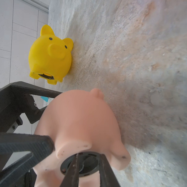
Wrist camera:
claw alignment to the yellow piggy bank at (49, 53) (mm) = 90 left, 68 up
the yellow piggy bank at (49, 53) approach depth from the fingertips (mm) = 189
